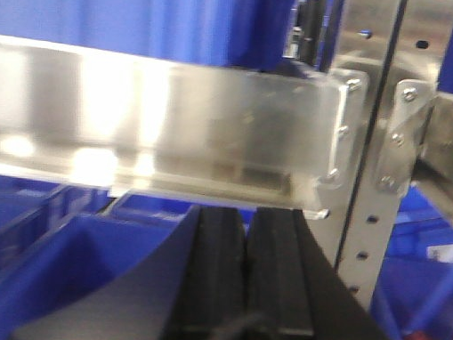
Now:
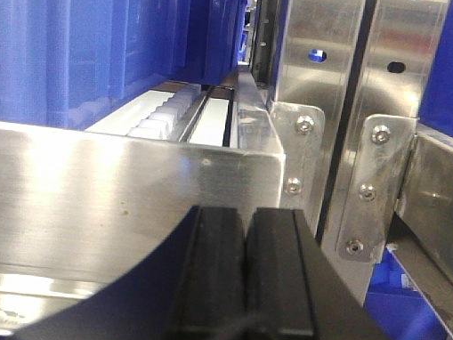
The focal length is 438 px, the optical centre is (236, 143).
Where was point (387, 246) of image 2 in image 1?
[411, 183]
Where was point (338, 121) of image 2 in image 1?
[377, 84]
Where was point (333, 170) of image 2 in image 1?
[372, 121]
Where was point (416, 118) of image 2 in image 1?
[437, 83]
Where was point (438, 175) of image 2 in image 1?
[449, 121]
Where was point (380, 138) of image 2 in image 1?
[408, 97]
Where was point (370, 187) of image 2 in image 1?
[400, 135]
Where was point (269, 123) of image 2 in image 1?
[330, 75]
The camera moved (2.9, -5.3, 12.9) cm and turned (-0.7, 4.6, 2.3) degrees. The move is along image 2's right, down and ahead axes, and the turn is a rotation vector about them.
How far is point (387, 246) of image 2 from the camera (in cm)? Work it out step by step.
Same point in image 1: (411, 183)
Lens distortion: small
With the camera's turn undone = (411, 183) rotated by (0.7, -4.6, -2.3) degrees = (373, 170)
Parallax in y = 170 - 246 = -76 px
Pixels from centre = 170 - 143 = 27 px
Depth = (focal length * move down - pixels from centre * move ahead) / parallax = (438 * (-5.3) - 27 * 12.9) / (-76) = (-2321.4 - 348.3) / (-76) = -2669.7 / (-76) = 35.1 cm
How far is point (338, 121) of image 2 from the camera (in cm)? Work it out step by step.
Same point in image 1: (377, 84)
Lens distortion: small
With the camera's turn undone = (377, 84) rotated by (0.7, -4.6, -2.3) degrees = (337, 75)
Parallax in y = 75 - 121 = -46 px
Pixels from centre = 75 - 143 = -68 px
Depth = (focal length * move down - pixels from centre * move ahead) / parallax = (438 * (-5.3) - (-68) * 12.9) / (-46) = (-2321.4 - (-877.2)) / (-46) = -1444.2 / (-46) = 31.4 cm
